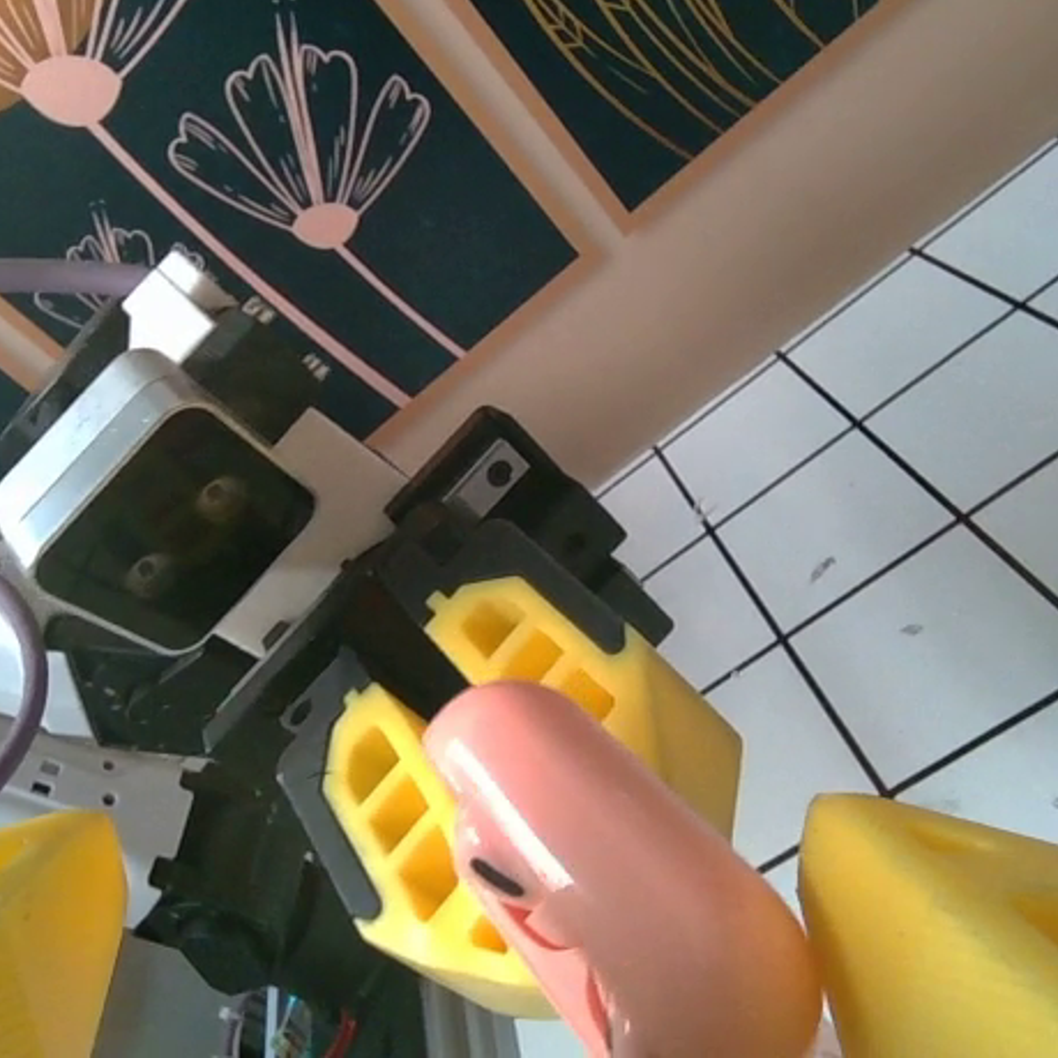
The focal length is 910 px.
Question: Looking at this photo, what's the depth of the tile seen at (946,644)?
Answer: 0.392 m

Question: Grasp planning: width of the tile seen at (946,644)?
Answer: 0.095 m

